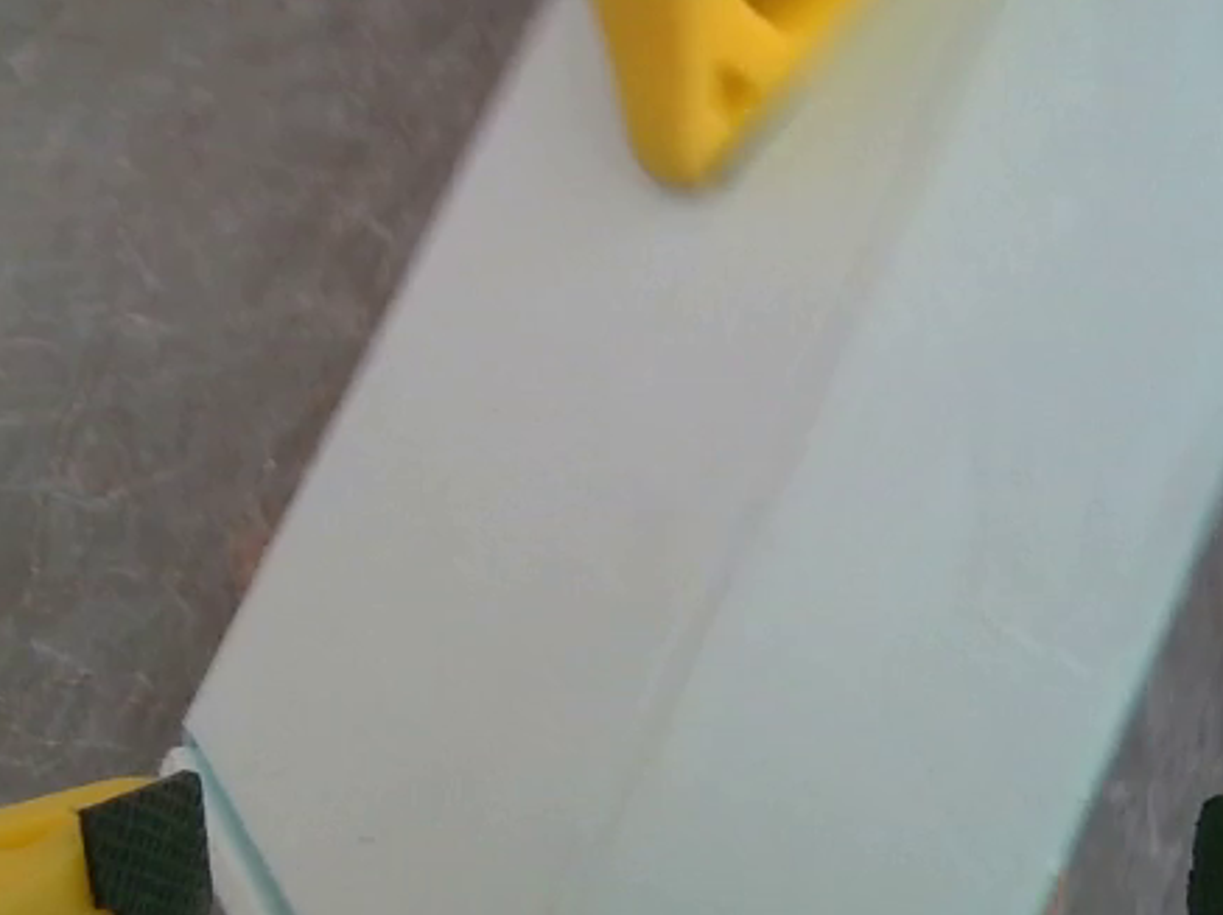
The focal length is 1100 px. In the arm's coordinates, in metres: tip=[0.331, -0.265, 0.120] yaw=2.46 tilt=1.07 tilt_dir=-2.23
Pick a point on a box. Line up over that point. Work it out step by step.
Box: pixel (785, 538)
Where the gripper would land: (702, 847)
Gap right in the picture ≈ 0.008 m
Gap up in the picture ≈ 0.027 m
Picture right, in the arm's axes = (cos(yaw), sin(yaw)) = (cos(2.46), sin(2.46)) = (-0.777, 0.630)
Picture up, in the arm's axes = (-sin(yaw), cos(yaw)) = (-0.630, -0.777)
Move = gap right × picture right + gap up × picture up = 0.008 × (-0.777, 0.630) + 0.027 × (-0.630, -0.777) = (-0.023, -0.016) m
Target = tip + move = (0.331, -0.265) + (-0.023, -0.016) = (0.308, -0.281) m
Length of the move = √((-0.023)² + (-0.016)²) = 0.028 m
Lined up to begin with (within 0.02 m)? 0.028 ≥ 0.02, so no
